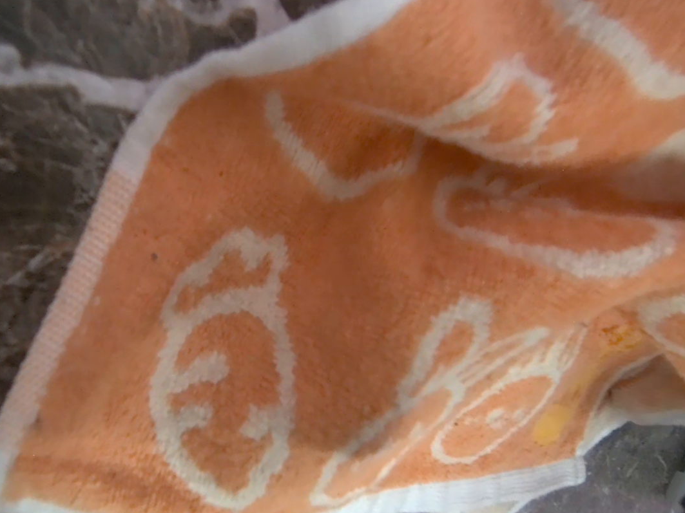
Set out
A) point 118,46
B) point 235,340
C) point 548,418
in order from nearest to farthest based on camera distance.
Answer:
point 118,46 → point 235,340 → point 548,418

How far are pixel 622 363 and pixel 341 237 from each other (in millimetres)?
154

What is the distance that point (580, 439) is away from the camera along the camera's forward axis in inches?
8.58

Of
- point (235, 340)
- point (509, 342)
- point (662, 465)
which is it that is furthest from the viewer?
point (662, 465)

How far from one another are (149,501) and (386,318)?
0.070 meters

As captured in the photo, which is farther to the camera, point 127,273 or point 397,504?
point 397,504

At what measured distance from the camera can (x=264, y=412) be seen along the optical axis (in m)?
0.104

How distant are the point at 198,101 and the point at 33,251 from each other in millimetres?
41

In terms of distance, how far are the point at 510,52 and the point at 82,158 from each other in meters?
0.079

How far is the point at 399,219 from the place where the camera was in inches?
4.30

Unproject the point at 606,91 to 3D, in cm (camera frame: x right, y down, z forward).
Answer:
(4.9, -2.9, 10.4)

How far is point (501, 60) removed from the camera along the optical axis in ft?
0.294

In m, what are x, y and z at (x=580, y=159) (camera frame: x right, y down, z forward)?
(0.050, -0.019, 0.116)

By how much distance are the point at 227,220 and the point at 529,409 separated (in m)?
0.142

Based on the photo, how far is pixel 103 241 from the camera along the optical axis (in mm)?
76

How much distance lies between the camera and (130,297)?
81 millimetres

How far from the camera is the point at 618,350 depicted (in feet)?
0.646

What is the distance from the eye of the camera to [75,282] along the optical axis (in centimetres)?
7.4

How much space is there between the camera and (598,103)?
0.104 metres

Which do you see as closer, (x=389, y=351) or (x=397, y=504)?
(x=389, y=351)

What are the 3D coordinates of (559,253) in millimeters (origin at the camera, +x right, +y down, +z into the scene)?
(47, 0, 115)

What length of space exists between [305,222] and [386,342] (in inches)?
1.32

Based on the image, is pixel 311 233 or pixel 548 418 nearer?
pixel 311 233
